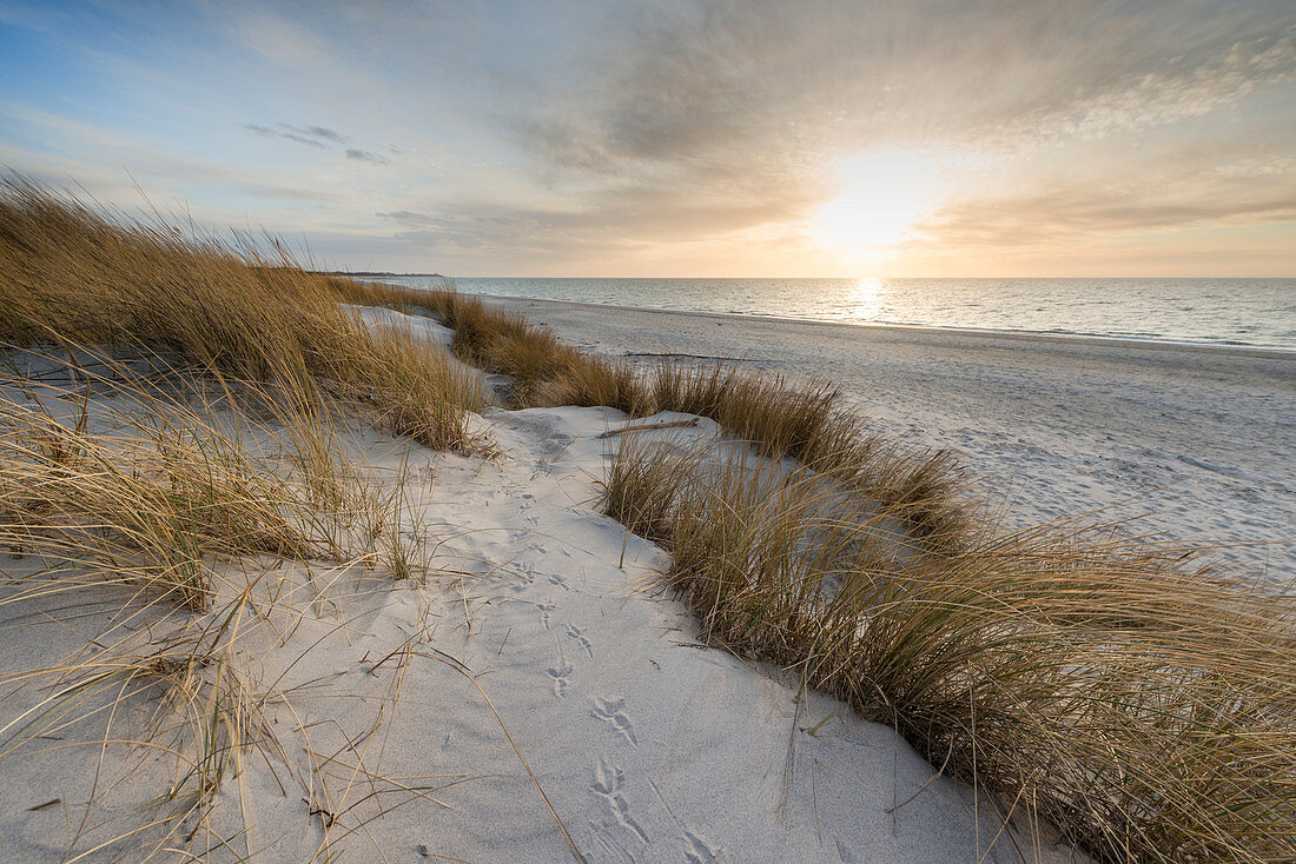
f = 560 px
**Question:** What's the spatial distance between the driftwood near x=650, y=426 and point x=67, y=626 (m)?
**Answer:** 3.43m

**Question:** How far apart, point to point, are point x=1050, y=726 and point x=43, y=336 (m)?
**Answer:** 5.47m

**Question:** Check whether the driftwood near x=650, y=426 lies at a greater depth than point x=367, y=527. Return a boolean.
**Answer:** true

**Question:** Given point x=43, y=336 and point x=1050, y=726, return the one closer to the camera.
**Answer:** point x=1050, y=726

**Question:** If I'm looking through this camera, how far away is point x=67, y=626 (m)?
**Answer:** 1.65m

